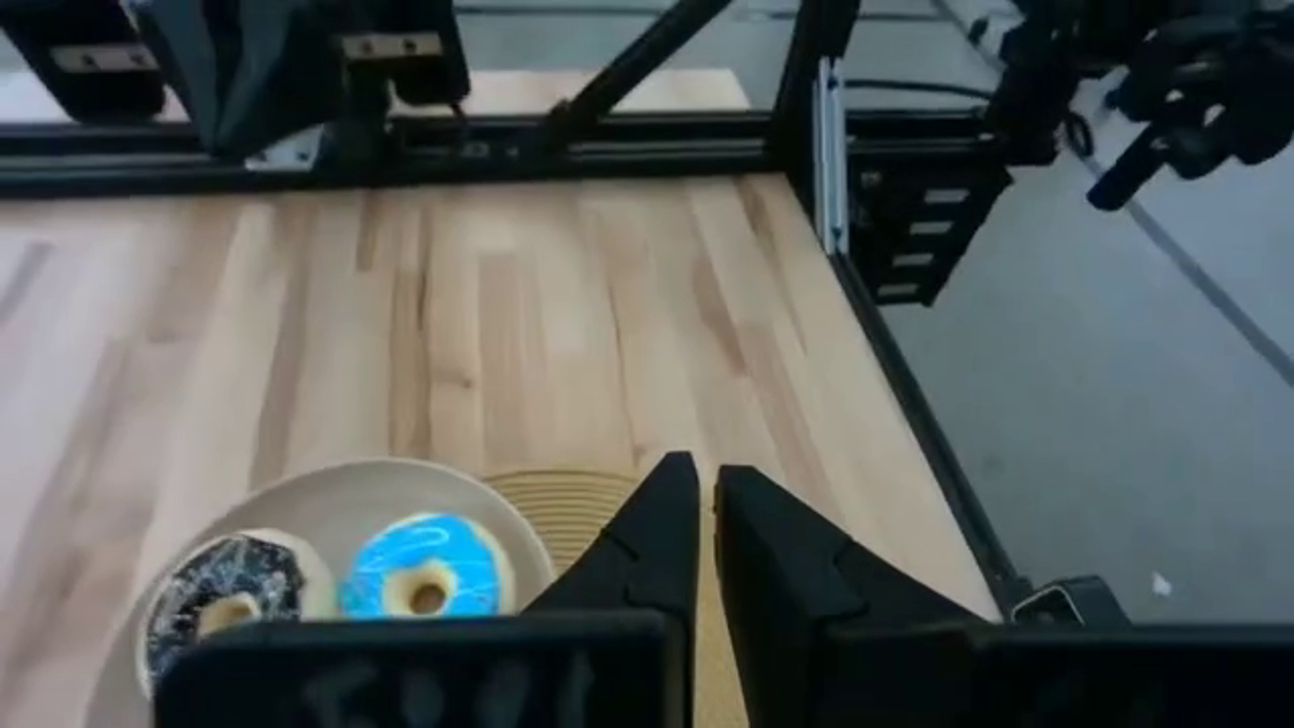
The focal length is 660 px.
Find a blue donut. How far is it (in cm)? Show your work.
Pixel: (433, 553)
Edge pixels: (352, 567), (501, 564)
Span in pixels = √((501 - 352)² + (567 - 564)²) = 149 px
True span ≈ 6.9 cm
Depth = focal length · true span / span in pixels = 660 · 6.9 / 149 = 30.6 cm
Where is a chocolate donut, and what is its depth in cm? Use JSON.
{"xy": [253, 575], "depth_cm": 27.6}
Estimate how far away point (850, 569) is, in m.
0.07
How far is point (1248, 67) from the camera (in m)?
0.47
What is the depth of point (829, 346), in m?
0.47
